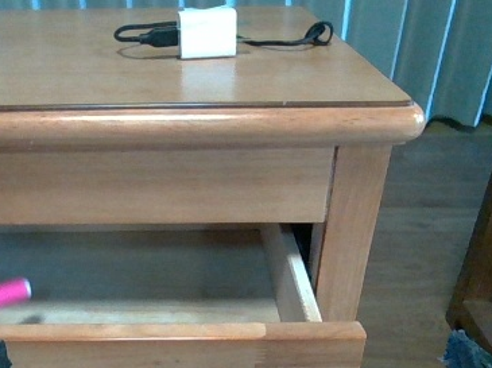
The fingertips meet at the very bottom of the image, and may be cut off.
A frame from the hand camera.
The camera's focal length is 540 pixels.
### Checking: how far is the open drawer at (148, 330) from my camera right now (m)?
0.307 meters

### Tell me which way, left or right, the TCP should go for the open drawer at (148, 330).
left

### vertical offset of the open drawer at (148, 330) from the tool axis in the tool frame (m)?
down by 0.132 meters

